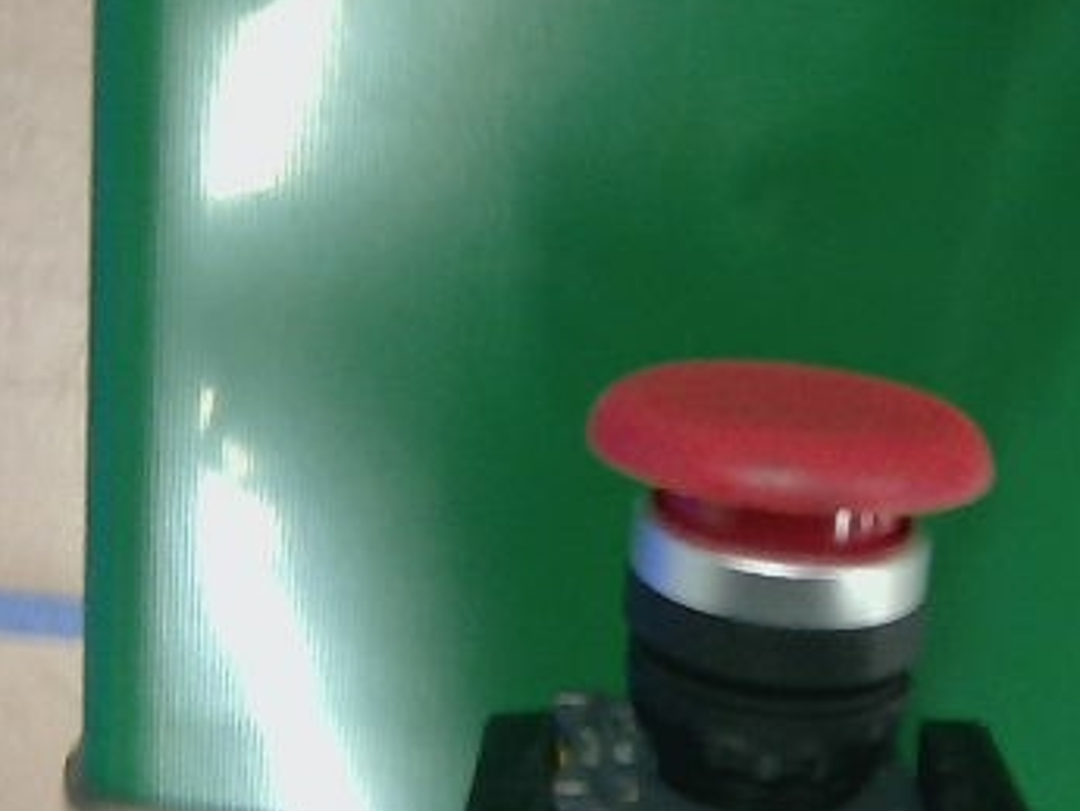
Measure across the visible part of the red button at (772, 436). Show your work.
Real span ≈ 3.8 cm
Endpoints: (590, 418), (991, 458)
Span in the image = √((991 - 590)² + (458 - 418)²) = 403 px
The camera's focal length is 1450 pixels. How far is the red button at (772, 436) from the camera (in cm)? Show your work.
Depth = focal length × real span / span in the image = 1450 × 3.8 / 403 = 13.7 cm
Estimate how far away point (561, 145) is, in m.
0.207
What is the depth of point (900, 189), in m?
0.208
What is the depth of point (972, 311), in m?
0.213
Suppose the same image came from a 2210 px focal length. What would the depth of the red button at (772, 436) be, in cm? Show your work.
Depth = focal length × real span / span in the image = 2210 × 3.8 / 403 = 20.8 cm
